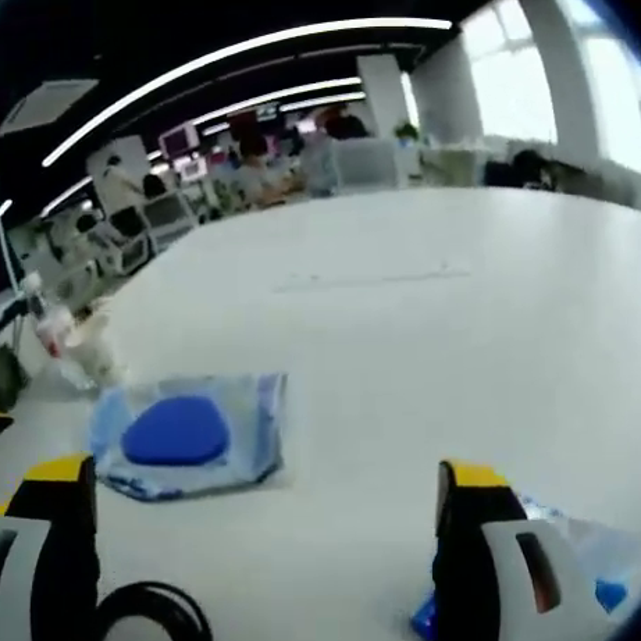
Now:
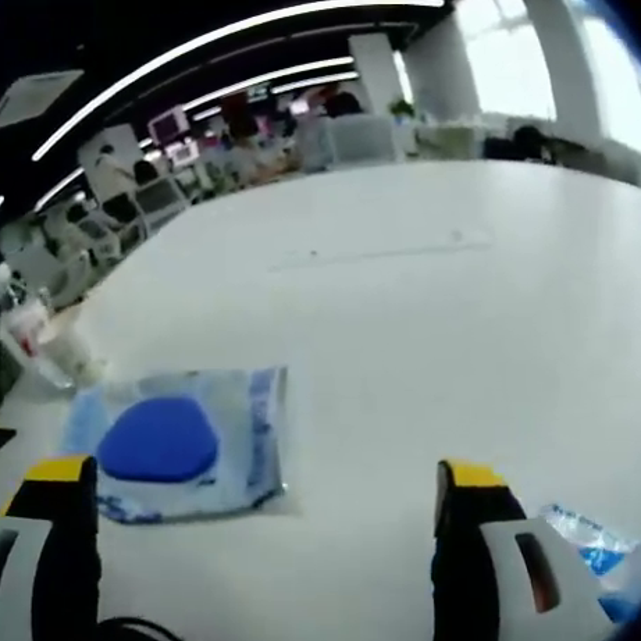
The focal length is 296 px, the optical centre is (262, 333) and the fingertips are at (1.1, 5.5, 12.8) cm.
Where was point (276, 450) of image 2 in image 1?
[278, 436]
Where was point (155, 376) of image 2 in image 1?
[173, 379]
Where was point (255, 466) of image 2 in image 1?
[260, 450]
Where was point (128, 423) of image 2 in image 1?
[149, 418]
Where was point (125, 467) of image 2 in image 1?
[147, 454]
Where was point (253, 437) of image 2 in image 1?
[259, 427]
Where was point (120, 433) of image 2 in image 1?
[142, 427]
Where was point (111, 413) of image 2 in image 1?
[134, 411]
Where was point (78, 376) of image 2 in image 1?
[101, 378]
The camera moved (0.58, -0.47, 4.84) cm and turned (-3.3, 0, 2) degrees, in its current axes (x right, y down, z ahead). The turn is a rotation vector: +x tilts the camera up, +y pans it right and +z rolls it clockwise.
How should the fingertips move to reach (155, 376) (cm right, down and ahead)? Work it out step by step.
Match in image 1: (173, 379)
Lens distortion: too large to triangulate
Estimated depth ~ 25.7 cm
Right of the camera ~ -9.9 cm
Down from the camera ~ 3.9 cm
Offset = (right, down, depth) - fingertips = (-9.9, 3.9, 25.7) - (1.1, 5.5, 12.8) = (-11.0, -1.6, 12.9) cm
Between the fingers? no
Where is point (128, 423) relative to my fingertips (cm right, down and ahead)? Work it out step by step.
Match in image 1: (149, 418)
Lens distortion: too large to triangulate
Estimated depth ~ 22.2 cm
Right of the camera ~ -11.2 cm
Down from the camera ~ 7.5 cm
Offset = (right, down, depth) - fingertips = (-11.2, 7.5, 22.2) - (1.1, 5.5, 12.8) = (-12.3, 2.0, 9.4) cm
Between the fingers? no
